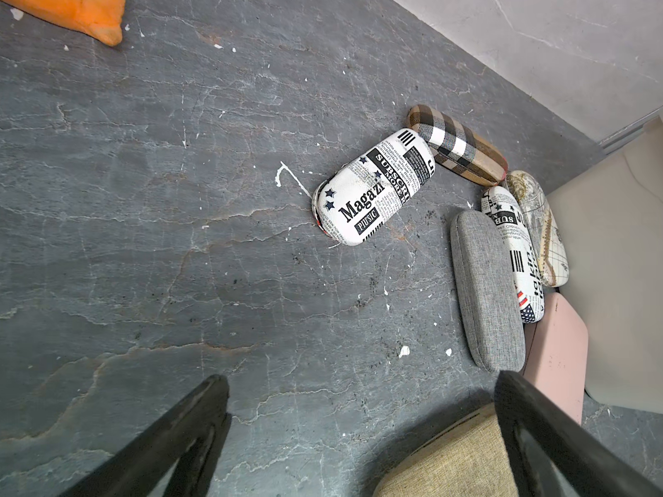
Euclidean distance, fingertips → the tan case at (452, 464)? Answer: Approximately 6.3in.
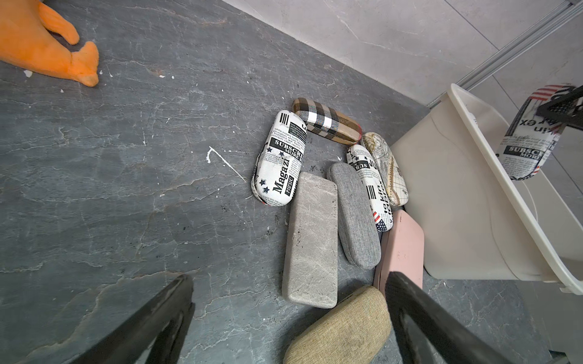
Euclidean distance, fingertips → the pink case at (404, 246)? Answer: Approximately 12.4in.
